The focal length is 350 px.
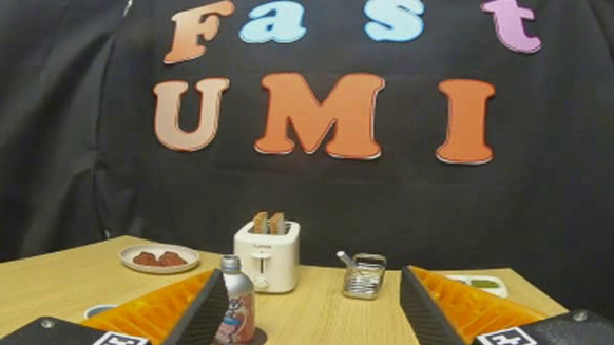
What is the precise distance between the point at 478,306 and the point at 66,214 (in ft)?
4.040

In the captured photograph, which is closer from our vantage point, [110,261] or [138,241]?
[110,261]

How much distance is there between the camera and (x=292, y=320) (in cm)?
60.5

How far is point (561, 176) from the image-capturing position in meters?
0.808

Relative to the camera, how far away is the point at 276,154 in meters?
0.983

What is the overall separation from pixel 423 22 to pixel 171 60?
32.43 inches

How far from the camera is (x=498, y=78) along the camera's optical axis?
2.760 feet

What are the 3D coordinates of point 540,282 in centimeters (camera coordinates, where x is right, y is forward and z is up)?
(71.1, 82.9, -39.6)

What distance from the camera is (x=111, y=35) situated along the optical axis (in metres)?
1.077

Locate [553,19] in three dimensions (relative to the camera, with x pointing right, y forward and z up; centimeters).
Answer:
(78.8, 78.1, 54.1)

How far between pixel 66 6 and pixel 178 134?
2.360ft

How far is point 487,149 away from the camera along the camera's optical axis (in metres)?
0.860

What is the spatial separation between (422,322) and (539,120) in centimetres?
96.9

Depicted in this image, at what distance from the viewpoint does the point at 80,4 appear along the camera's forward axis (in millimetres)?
924

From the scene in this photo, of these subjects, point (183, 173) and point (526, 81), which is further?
point (183, 173)

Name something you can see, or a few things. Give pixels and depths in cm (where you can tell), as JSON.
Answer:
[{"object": "small plate", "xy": [160, 259], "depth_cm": 81.6}, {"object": "small wire basket", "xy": [365, 276]}, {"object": "bottle", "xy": [236, 304]}, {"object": "white toaster", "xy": [269, 253], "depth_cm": 66.0}]

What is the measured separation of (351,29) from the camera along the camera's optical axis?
92.2 cm
